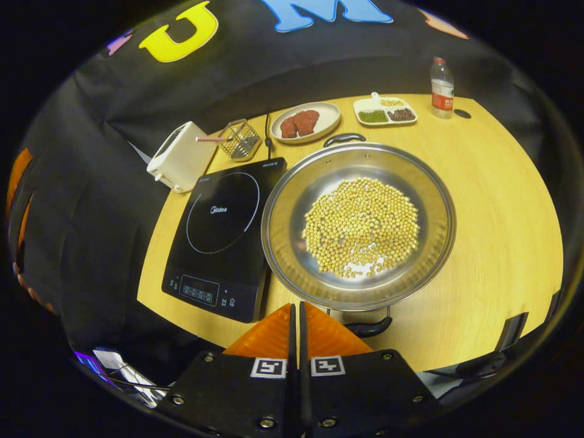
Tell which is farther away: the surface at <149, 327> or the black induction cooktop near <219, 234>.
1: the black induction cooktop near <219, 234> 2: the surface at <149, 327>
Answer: 2
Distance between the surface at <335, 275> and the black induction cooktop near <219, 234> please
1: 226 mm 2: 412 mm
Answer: 1
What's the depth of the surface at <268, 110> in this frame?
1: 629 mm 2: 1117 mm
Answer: 1
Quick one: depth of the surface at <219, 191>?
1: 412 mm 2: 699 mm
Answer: 1
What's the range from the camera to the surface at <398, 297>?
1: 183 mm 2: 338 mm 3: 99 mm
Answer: 1
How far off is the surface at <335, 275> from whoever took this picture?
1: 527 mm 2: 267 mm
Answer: 2
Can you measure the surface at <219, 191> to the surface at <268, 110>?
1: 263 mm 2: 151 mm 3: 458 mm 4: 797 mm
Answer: 3
